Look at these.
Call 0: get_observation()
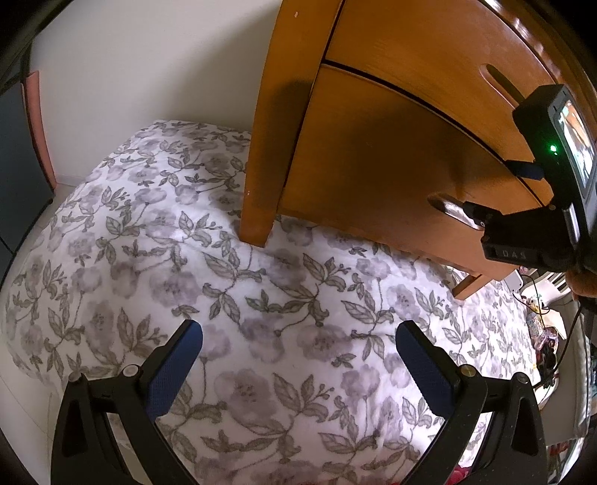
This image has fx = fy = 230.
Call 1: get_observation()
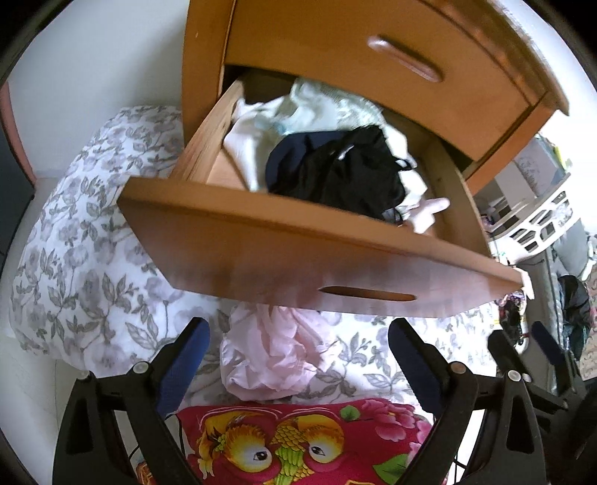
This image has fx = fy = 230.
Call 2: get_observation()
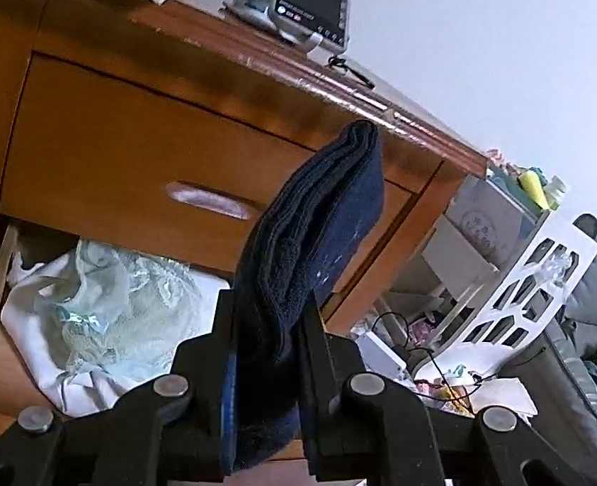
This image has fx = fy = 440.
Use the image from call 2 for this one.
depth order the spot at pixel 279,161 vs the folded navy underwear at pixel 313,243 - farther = The spot at pixel 279,161.
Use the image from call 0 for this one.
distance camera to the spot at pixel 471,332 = 353 mm.
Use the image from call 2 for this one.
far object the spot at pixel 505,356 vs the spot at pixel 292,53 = The spot at pixel 505,356.
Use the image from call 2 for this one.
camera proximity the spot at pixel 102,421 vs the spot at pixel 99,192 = The spot at pixel 102,421.
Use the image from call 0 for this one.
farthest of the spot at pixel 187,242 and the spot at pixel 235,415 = The spot at pixel 187,242.
